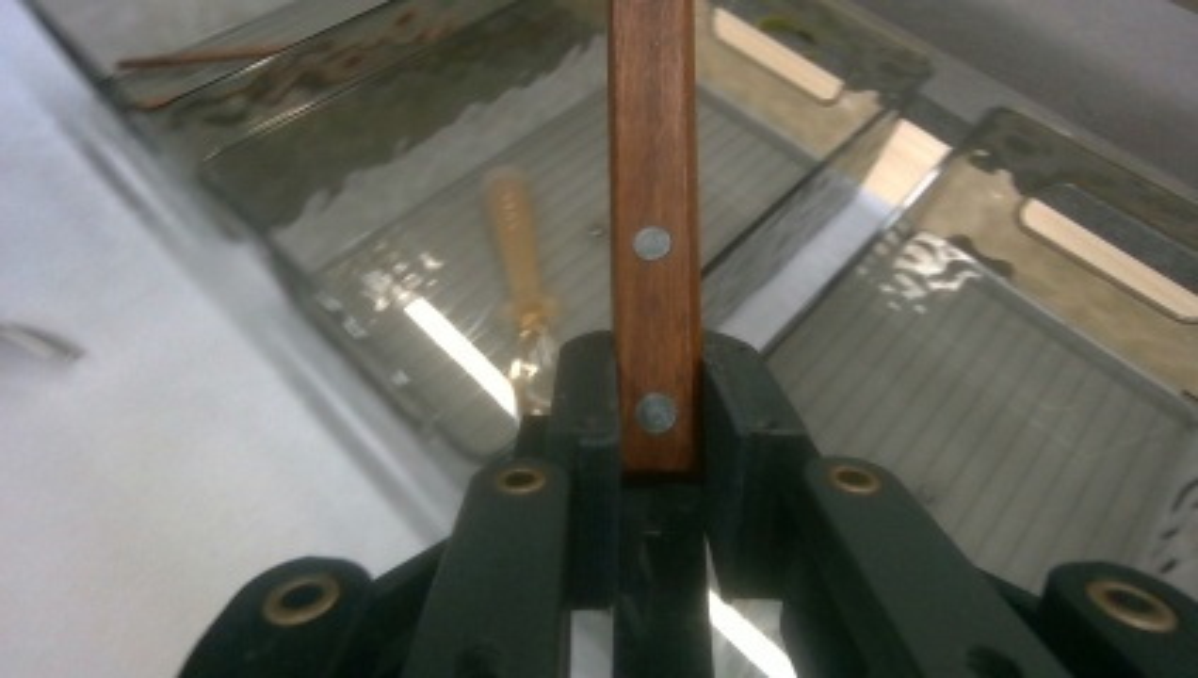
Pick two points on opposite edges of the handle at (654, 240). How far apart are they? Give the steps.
Actual size: about 1.3 cm
Opposite edges: (610, 242), (697, 239)
Apparent size = sqrt((697 - 610)^2 + (242 - 239)^2) = 87 px
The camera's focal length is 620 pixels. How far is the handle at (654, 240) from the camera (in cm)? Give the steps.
Distance from the camera = focal length * actual size / apparent size = 620 * 1.3 / 87 = 9.3 cm
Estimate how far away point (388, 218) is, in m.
0.295
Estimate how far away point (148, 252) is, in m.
0.281
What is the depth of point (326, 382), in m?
0.254
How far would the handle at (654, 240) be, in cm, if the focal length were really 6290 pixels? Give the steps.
Distance from the camera = focal length * actual size / apparent size = 6290 * 1.3 / 87 = 94.0 cm
